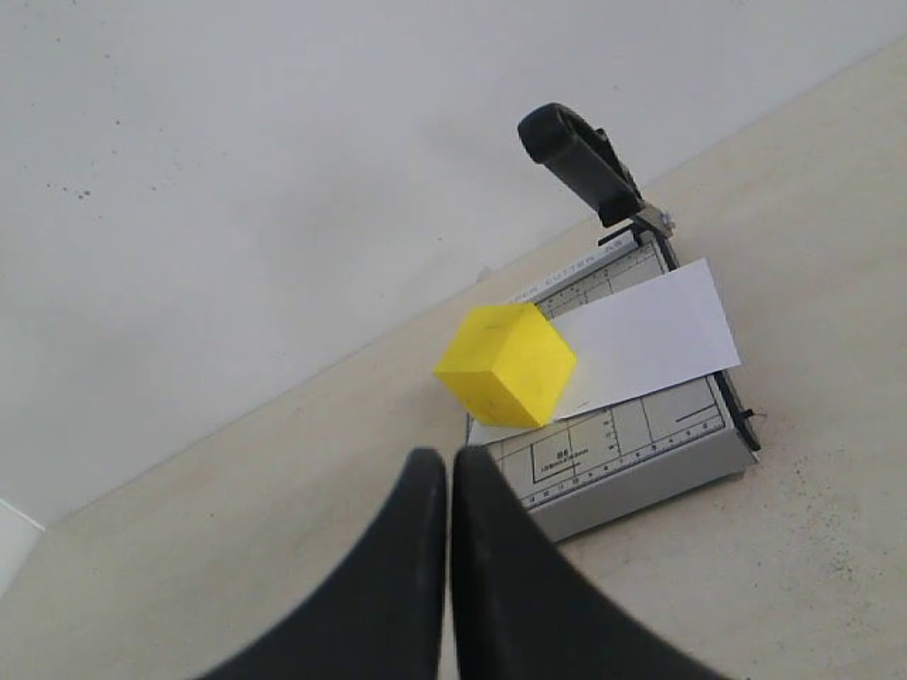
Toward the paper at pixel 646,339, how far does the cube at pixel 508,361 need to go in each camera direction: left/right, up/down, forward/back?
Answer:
3.6in to the right, 0.5in up, 0.6in forward.
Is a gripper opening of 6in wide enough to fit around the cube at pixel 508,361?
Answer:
Yes.
